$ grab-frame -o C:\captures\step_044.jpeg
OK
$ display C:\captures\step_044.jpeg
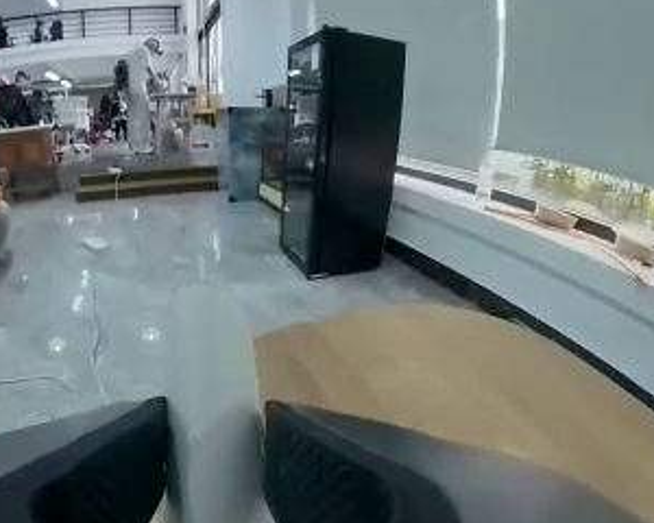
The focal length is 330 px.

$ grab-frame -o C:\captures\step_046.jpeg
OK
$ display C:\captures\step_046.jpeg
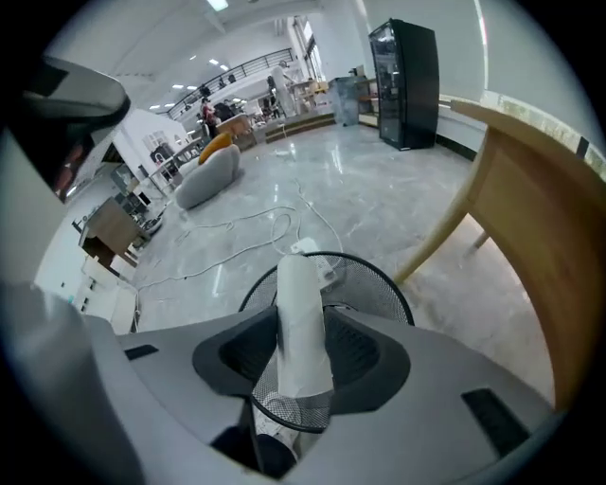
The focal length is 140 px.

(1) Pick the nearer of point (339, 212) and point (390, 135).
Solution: point (339, 212)
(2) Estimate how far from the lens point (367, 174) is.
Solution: about 0.80 meters
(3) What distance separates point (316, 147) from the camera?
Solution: about 1.42 meters
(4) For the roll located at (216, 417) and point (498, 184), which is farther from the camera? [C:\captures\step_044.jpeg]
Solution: point (498, 184)
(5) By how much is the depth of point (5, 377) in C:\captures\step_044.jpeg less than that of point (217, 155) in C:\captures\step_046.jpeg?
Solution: 0.44 meters
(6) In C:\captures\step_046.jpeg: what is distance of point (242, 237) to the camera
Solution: about 0.72 meters
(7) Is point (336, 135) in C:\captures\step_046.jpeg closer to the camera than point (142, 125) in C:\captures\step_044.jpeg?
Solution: yes
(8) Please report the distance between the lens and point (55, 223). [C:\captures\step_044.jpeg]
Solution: about 1.82 meters
